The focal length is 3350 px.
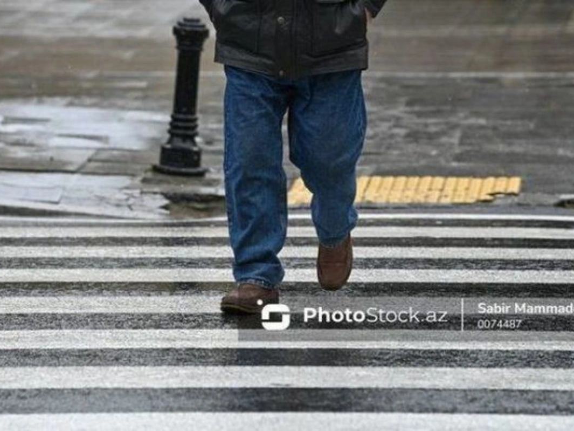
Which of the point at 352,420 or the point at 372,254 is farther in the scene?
the point at 372,254

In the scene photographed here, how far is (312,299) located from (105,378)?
111 inches

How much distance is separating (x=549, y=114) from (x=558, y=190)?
5663mm

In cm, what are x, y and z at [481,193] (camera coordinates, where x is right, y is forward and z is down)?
(131, 2261, -15)

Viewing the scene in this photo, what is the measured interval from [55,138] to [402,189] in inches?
177

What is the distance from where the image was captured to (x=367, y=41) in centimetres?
1403

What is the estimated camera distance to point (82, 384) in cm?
1183

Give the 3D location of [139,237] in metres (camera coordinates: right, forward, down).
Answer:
(-0.84, 19.10, 0.13)

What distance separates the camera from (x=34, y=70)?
33161 millimetres

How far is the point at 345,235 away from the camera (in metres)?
14.4

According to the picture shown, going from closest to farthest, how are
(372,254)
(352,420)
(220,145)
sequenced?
(352,420) < (372,254) < (220,145)

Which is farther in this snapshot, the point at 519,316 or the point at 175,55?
the point at 175,55

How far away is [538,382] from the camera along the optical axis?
1176cm

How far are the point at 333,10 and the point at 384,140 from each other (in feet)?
42.9

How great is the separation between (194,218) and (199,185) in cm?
164

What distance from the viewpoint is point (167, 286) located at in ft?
51.0

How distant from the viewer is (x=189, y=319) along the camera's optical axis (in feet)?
45.6

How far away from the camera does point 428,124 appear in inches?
1091

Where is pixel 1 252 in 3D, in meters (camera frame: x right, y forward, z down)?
(-1.54, 18.03, 0.20)

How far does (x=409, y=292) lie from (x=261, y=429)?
14.7 ft

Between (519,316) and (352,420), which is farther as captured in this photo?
(519,316)

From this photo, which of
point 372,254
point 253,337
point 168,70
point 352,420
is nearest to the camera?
point 352,420

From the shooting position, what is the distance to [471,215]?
20982 mm
